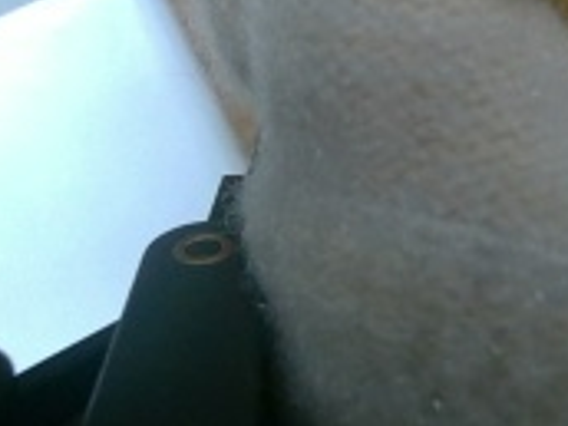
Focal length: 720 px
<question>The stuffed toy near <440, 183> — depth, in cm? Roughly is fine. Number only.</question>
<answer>6</answer>
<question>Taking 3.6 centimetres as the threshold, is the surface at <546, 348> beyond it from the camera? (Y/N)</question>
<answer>Y.</answer>
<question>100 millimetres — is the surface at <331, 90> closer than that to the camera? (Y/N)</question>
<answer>Y.</answer>
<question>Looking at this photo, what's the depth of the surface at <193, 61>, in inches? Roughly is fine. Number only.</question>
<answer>10</answer>
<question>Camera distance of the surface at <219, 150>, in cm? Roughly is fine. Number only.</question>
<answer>26</answer>
